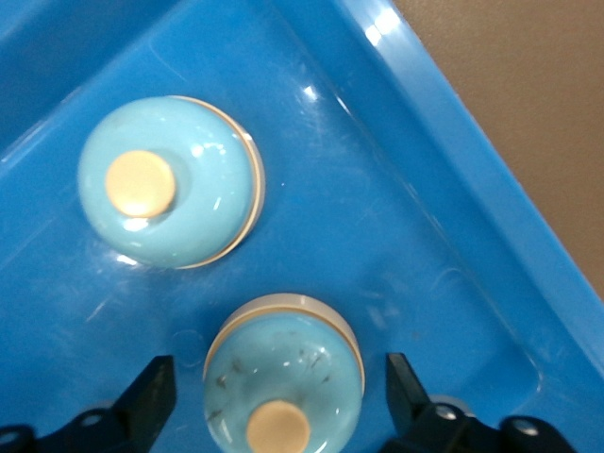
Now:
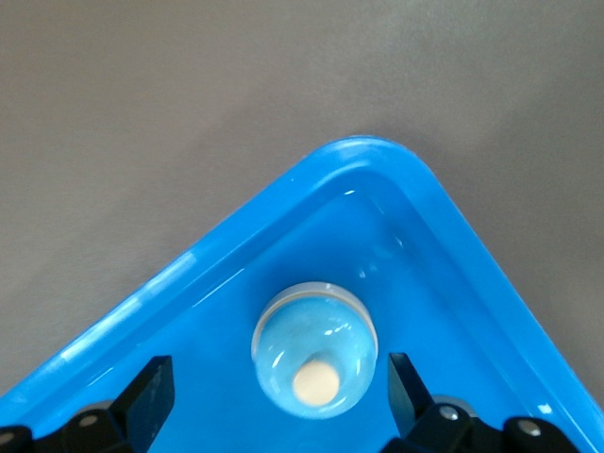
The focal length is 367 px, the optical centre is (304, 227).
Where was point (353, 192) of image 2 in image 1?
out of view
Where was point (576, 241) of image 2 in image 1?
[529, 45]
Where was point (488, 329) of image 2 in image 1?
[409, 145]
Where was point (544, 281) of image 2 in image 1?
[489, 102]
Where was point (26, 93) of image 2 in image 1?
out of view
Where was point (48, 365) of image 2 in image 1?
out of view
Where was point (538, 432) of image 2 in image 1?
on the gripper
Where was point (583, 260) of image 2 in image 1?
[540, 71]
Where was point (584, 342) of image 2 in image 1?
[546, 187]
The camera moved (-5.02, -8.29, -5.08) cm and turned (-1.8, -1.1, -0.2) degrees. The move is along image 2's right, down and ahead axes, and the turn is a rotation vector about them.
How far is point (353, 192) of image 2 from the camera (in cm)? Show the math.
Same point in image 1: out of view, so can't triangulate
Estimated depth: about 18.5 cm
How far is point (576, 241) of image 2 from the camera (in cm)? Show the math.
Same point in image 1: (529, 45)
Lens distortion: small
Without the rotation = (529, 45) rotated by (1.8, 1.1, 0.2) degrees = (543, 29)
Disparity in y = 29 - 241 = -212 px
Pixels from centre = 29 - 227 = -198 px
Depth = (focal length * move down - pixels from centre * move ahead) / disparity = (367 * (-8.29) - (-198) * (-5.08)) / (-212) = (-3042.43 - 1005.84) / (-212) = -4048.27 / (-212) = 19.1 cm
